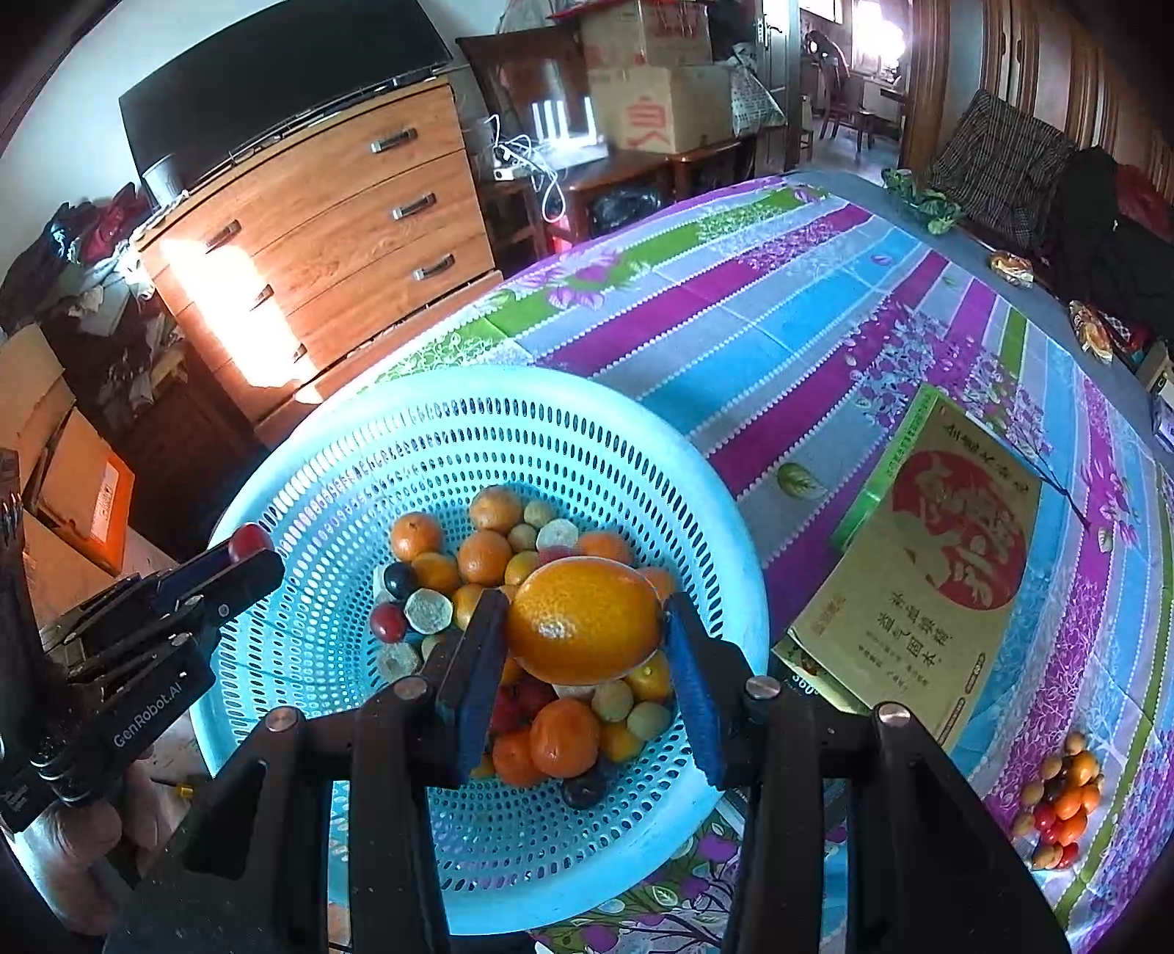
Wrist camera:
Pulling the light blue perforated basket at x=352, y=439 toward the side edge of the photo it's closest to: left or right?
Left

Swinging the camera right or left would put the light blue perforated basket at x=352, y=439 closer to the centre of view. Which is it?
Left

